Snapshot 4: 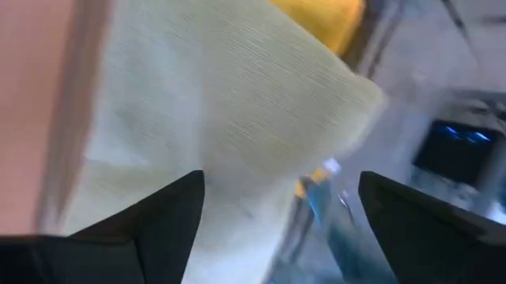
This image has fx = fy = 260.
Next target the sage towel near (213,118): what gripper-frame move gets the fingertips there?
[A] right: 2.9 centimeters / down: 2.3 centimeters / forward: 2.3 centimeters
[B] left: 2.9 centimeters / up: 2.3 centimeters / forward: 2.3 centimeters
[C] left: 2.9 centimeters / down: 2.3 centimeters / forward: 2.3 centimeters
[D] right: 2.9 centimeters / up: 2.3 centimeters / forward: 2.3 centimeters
[B] left: 2.9 centimeters / up: 2.3 centimeters / forward: 2.3 centimeters
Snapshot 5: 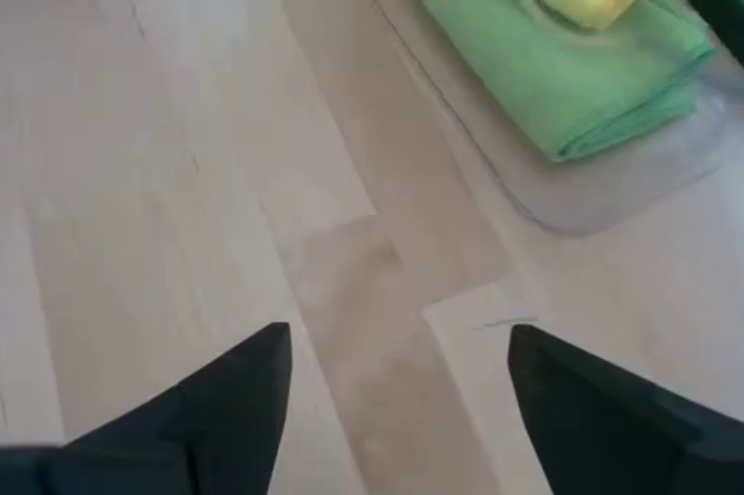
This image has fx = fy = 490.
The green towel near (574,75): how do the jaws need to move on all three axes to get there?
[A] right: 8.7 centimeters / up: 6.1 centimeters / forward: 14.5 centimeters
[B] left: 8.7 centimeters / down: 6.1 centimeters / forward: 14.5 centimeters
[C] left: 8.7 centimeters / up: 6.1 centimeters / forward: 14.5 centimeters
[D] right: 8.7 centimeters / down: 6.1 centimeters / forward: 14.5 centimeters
[A] right: 8.7 centimeters / up: 6.1 centimeters / forward: 14.5 centimeters
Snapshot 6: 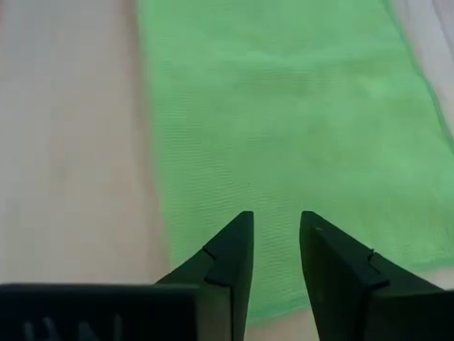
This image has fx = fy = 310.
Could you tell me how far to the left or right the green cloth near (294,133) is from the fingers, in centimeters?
Right: 1.9 centimeters.
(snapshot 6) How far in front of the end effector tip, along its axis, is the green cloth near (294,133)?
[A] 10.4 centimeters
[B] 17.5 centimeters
[A] 10.4 centimeters
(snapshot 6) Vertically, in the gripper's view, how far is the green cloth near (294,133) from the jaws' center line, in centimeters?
Up: 1.1 centimeters.
